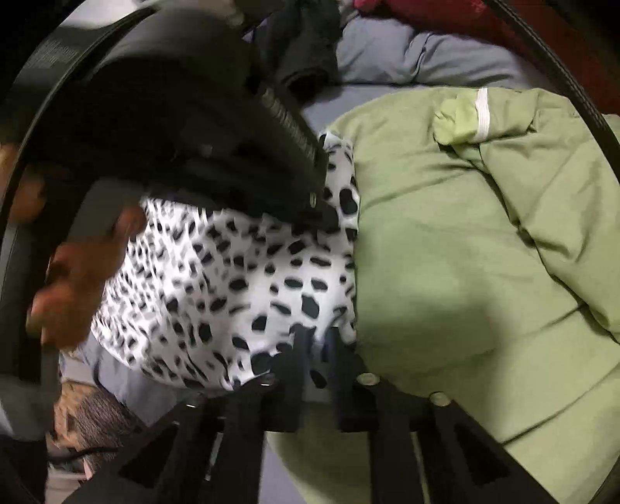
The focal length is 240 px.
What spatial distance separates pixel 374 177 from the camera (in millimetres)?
177

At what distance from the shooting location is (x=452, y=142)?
6.25 inches

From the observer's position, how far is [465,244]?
0.14 meters

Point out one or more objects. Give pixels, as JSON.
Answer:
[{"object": "green garment", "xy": [465, 271]}, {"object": "dark garment", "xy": [306, 47]}, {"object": "grey bed sheet", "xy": [426, 62]}]

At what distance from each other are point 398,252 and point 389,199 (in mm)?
45

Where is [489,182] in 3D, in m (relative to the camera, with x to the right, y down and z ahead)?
(0.150, -0.068, 0.147)

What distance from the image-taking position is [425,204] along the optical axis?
0.520 ft

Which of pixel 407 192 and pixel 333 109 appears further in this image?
pixel 333 109

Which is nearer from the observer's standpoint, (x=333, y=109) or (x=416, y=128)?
(x=416, y=128)

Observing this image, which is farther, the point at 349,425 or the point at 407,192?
the point at 407,192

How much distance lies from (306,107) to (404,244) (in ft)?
0.86

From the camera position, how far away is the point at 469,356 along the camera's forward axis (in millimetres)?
116

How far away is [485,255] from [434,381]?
0.298 feet

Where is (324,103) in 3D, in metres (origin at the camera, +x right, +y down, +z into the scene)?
(0.023, -0.231, 0.283)

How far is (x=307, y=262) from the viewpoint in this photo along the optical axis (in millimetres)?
146

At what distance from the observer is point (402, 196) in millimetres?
167

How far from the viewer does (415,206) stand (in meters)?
0.16

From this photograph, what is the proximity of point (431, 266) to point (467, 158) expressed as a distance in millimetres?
108
